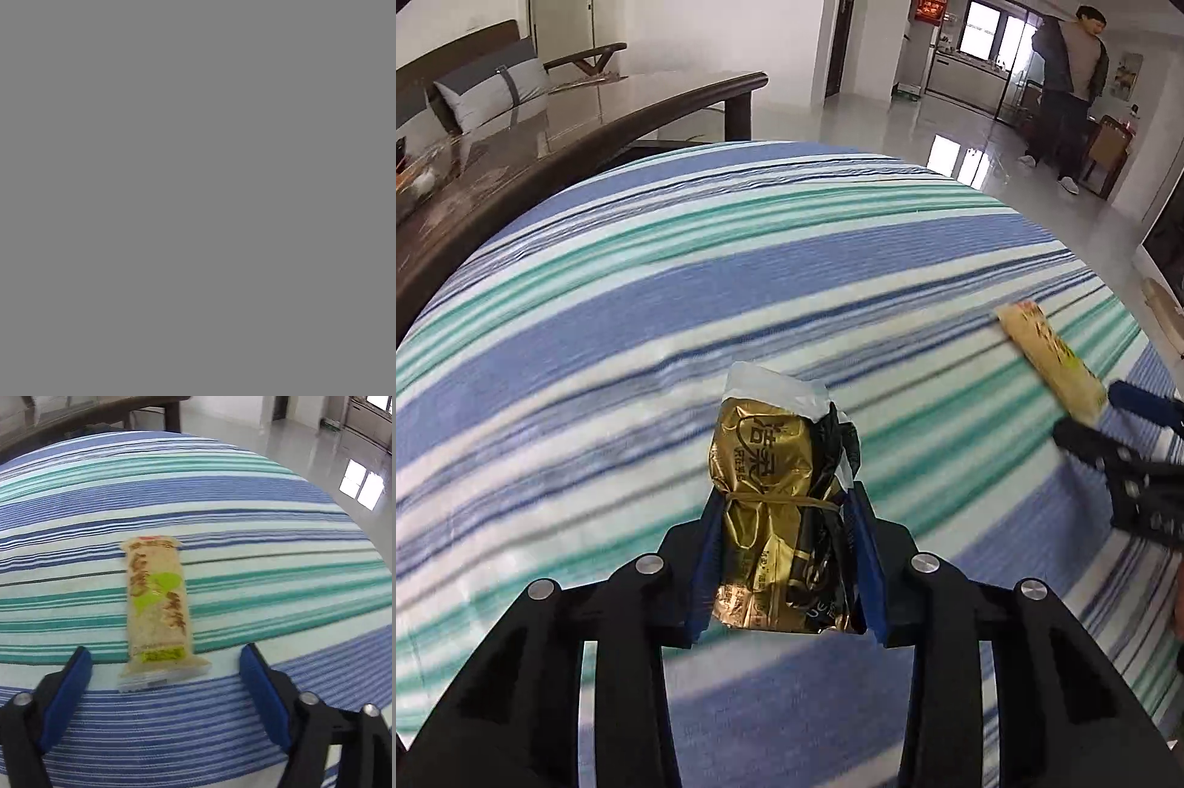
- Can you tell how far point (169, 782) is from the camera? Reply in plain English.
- Close to 0.086 m.
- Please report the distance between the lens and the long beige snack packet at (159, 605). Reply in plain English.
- I'd say 0.131 m.
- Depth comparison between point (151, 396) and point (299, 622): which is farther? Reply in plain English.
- That would be point (151, 396).
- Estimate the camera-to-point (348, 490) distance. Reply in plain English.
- Approximately 1.399 m.
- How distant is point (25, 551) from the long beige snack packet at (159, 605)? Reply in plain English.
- Roughly 0.133 m.
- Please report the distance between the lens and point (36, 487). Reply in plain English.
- Depth: 0.229 m.
